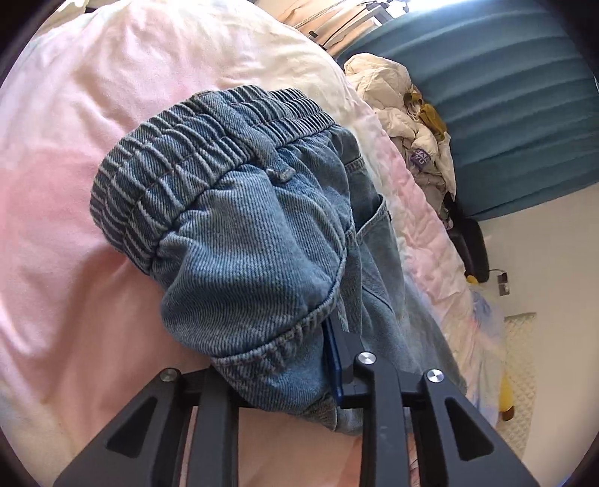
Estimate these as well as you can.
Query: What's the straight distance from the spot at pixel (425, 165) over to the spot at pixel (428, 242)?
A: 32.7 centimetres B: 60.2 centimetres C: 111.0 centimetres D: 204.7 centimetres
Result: B
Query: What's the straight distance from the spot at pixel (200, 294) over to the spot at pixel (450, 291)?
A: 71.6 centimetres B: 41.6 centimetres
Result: A
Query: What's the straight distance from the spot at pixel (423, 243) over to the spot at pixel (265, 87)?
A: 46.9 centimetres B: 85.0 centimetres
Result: A
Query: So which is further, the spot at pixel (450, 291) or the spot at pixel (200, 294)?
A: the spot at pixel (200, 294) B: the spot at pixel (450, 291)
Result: B
